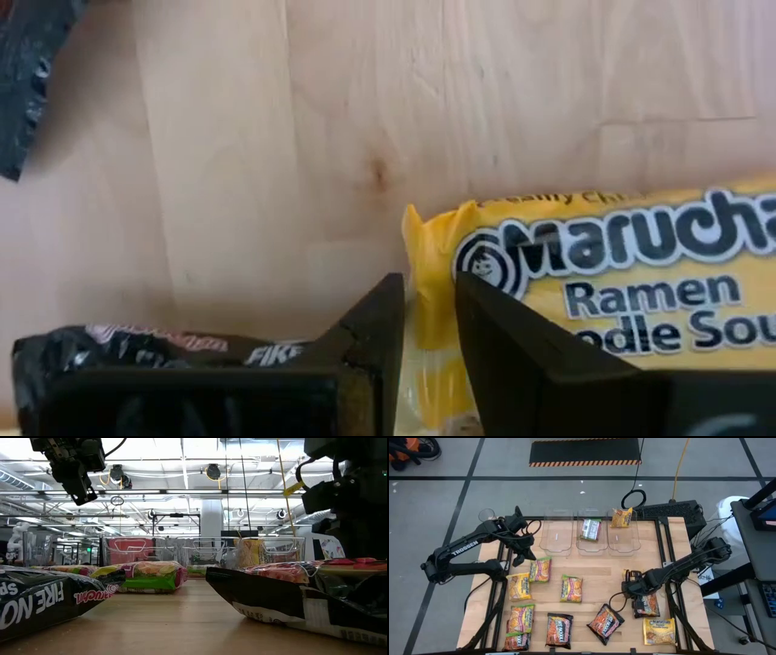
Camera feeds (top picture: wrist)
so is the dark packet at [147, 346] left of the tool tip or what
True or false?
True
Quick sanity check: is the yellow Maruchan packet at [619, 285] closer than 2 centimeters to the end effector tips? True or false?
False
